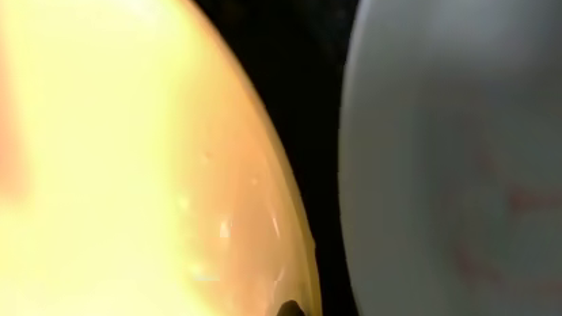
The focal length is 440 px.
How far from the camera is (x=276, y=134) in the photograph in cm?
10.3

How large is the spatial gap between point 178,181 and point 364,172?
0.153ft

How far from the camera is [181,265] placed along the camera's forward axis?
11.5cm

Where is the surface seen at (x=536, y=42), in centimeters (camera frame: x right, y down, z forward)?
(5.1, -2.3, 8.5)

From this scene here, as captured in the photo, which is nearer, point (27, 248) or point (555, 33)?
point (555, 33)

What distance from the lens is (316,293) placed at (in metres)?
0.096

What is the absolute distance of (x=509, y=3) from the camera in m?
0.085

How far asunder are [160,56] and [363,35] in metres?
0.049

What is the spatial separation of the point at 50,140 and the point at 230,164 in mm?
51

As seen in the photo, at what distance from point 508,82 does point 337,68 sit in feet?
0.116

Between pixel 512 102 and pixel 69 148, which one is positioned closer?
pixel 512 102

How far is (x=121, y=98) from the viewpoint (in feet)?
0.371

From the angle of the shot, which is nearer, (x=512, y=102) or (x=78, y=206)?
(x=512, y=102)

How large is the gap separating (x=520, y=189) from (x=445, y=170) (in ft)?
0.052

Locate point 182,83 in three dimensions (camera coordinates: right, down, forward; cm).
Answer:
(-2.3, -1.8, 10.8)

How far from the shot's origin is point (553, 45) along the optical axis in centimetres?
8.4

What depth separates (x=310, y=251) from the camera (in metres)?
0.099

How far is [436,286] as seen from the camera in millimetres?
96

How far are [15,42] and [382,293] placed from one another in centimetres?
11.1

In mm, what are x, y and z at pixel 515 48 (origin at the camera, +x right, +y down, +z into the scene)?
(47, -22, 86)

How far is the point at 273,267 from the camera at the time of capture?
10.5 cm
